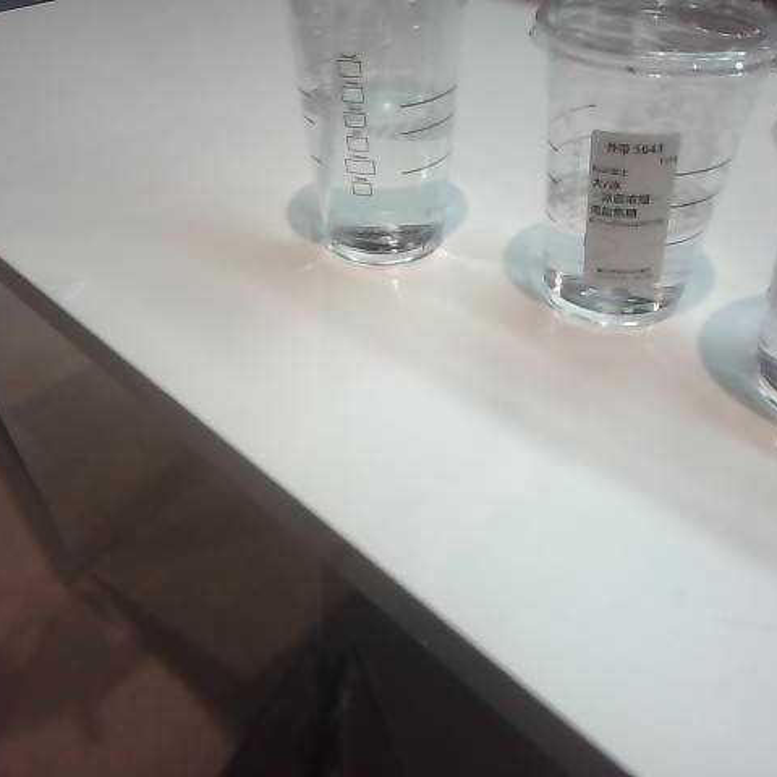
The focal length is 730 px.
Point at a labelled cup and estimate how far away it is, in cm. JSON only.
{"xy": [379, 60], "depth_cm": 31.6}
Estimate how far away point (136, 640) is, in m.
1.039
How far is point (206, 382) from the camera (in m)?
0.310
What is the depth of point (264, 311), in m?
0.350
